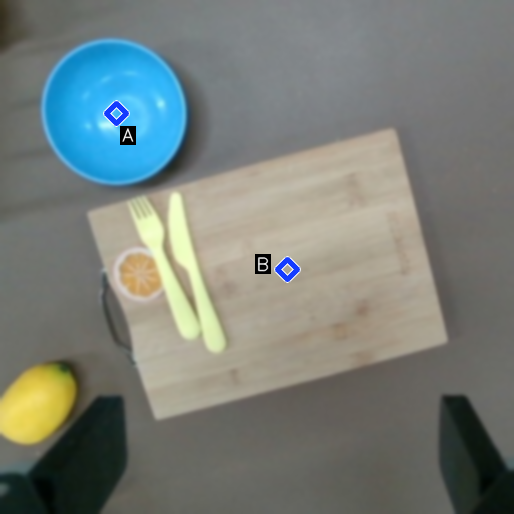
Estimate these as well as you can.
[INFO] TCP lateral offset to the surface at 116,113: left by 19.4 centimetres
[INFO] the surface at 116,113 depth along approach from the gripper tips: 38.7 centimetres
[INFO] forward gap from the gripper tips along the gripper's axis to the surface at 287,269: 39.5 centimetres
